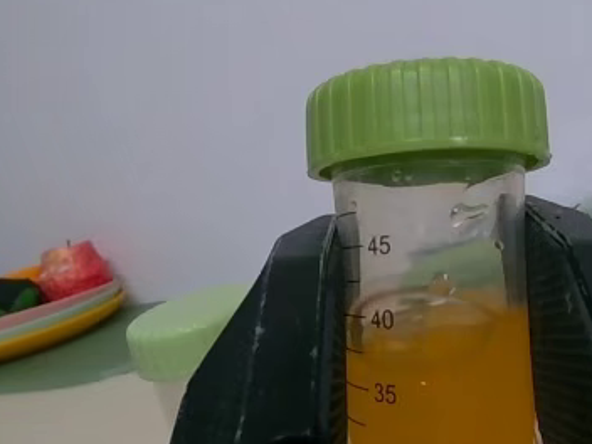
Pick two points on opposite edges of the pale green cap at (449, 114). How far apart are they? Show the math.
Physical size ≈ 3.3 cm
Edges: (307, 122), (546, 110)
Size in the image = sqrt((546 - 307)^2 + (122 - 110)^2) = 239 px
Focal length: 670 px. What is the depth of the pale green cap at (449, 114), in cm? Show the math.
Distance from the camera = focal length * physical size / size in the image = 670 * 3.3 / 239 = 9.3 cm
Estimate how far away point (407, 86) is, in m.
0.085
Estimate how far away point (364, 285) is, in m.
0.092
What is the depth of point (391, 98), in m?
0.085
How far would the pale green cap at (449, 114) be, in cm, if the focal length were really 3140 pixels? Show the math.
Distance from the camera = focal length * physical size / size in the image = 3140 * 3.3 / 239 = 43.4 cm
